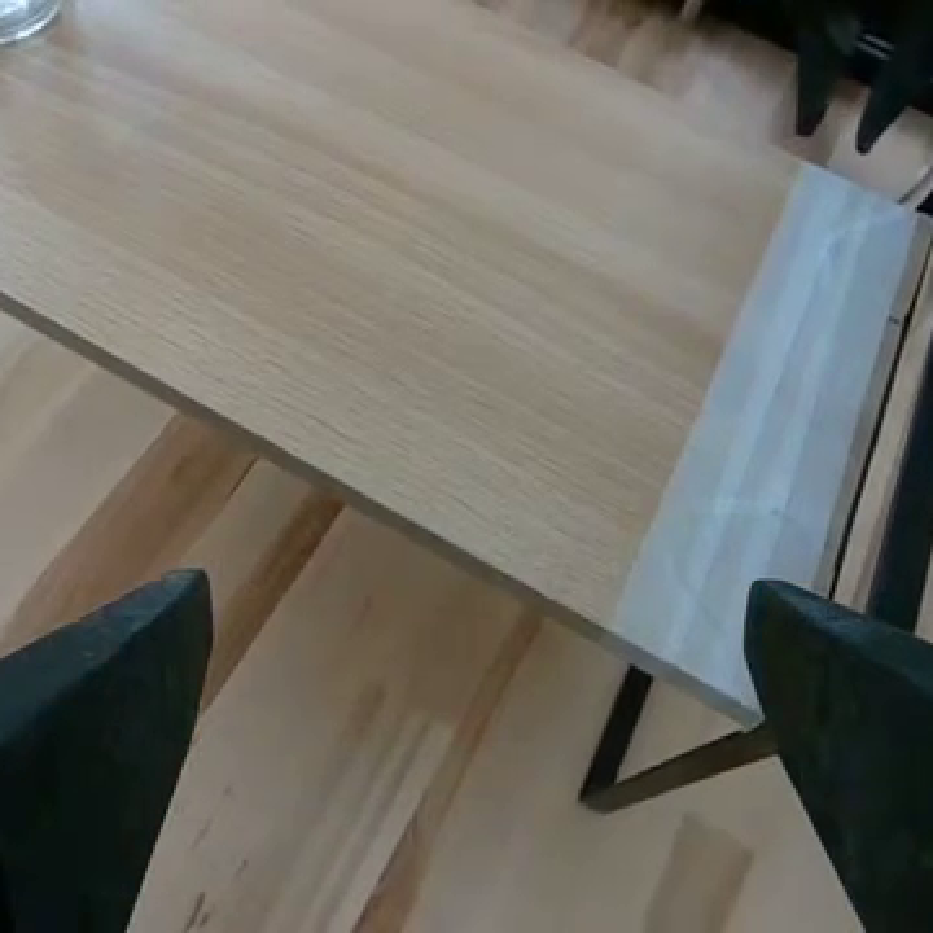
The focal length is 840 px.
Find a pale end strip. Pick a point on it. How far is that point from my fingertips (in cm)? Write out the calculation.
Where the fingertips would meet: at (492, 621), depth: about 11.0 cm
Pale end strip: at (773, 444), depth: about 23.4 cm
Forward = object depth - fingertip depth = 23.4 - 11.0 = 12.4 cm
Right of the fingertips: about 9.0 cm
Down from the fingertips: about -2.7 cm
Distance = sqrt(forward^2 + right^2 + down^2) = sqrt(12.4^2 + 9.0^2 + (-2.7)^2) = 15.6 cm
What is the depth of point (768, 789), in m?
0.333
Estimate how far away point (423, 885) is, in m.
0.302
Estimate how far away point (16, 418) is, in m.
0.363
